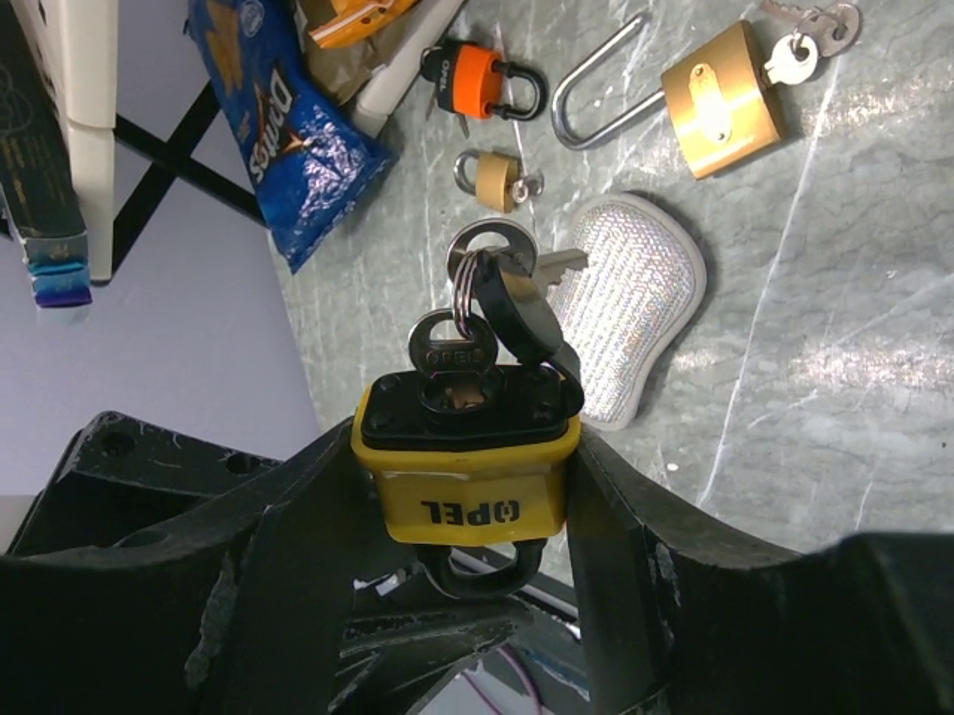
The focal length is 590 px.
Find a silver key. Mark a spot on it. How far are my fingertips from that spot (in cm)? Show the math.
Where the fingertips would meet: at (466, 427), depth ≈ 14.9 cm
Silver key: at (786, 67), depth ≈ 25.2 cm
Forward = object depth − fingertip depth = 25.2 − 14.9 = 10.3 cm
Right of the fingertips ≈ 13.5 cm
Down from the fingertips ≈ -14.3 cm
Distance = √(forward² + right² + down²) = √(10.3² + 13.5² + (-14.3)²) = 22.2 cm
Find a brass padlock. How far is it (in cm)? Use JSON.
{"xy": [720, 97], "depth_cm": 27.0}
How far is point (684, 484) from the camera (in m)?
0.370
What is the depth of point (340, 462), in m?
0.110
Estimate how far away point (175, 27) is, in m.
0.638
